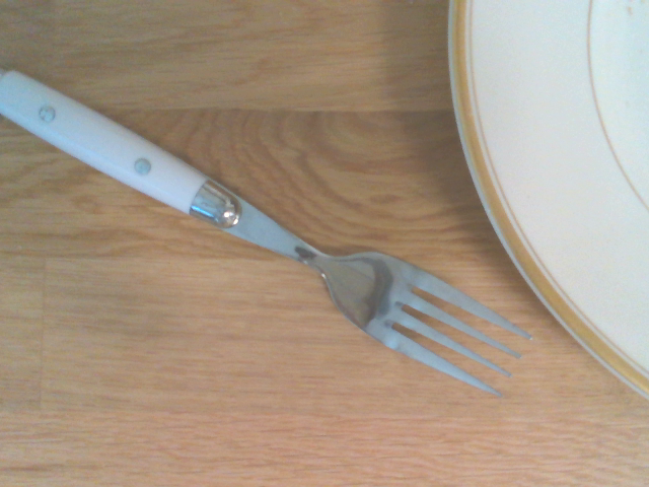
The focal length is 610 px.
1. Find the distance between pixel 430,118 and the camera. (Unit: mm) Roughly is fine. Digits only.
152
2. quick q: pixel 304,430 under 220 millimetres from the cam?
yes
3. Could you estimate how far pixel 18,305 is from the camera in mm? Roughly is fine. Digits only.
151
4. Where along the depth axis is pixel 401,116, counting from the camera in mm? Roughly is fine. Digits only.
152
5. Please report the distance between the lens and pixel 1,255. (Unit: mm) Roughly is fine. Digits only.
152
